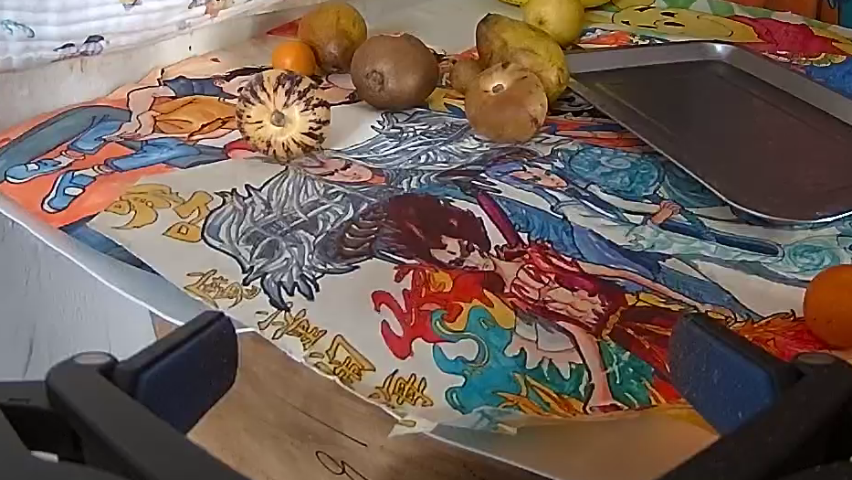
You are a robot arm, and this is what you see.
Is the metal tray near (784,148) found to the left or right of the colourful cartoon cloth near (465,280) in this wrist-cam image?
1: left 2: right
=> 2
Using the metal tray near (784,148) as the origin, is the colourful cartoon cloth near (465,280) up or down along the image's vertical axis?
1: up 2: down
=> 2
With respect to the kiwi near (394,69), what is the relative position of the colourful cartoon cloth near (465,280) along the camera's left/right, up/down and forward/back axes?
1: 4.2 centimetres to the left / 10.0 centimetres up / 16.7 centimetres back 2: 4.2 centimetres to the left / 10.0 centimetres down / 16.7 centimetres back 3: 4.2 centimetres to the right / 10.0 centimetres up / 16.7 centimetres back 4: 4.2 centimetres to the right / 10.0 centimetres down / 16.7 centimetres back
=> 4
With fingers that open to 4 centimetres, is the kiwi too wide for the gripper to close around it?
1: Yes 2: No
=> 1
